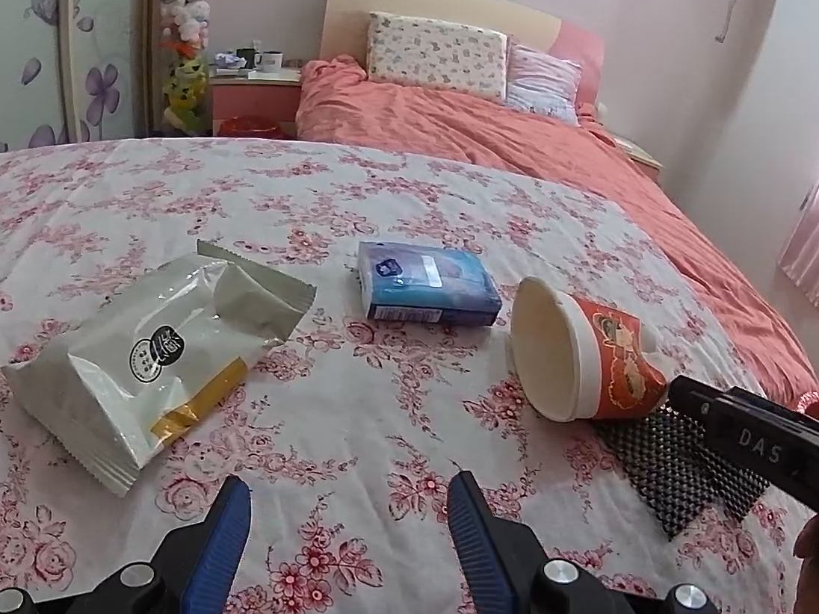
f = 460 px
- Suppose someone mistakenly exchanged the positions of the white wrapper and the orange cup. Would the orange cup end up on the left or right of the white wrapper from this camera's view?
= left
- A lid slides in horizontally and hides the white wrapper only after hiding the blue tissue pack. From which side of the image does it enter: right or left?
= right
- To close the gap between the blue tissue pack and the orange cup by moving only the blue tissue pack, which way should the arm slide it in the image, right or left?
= right
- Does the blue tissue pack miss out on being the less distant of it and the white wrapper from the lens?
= yes
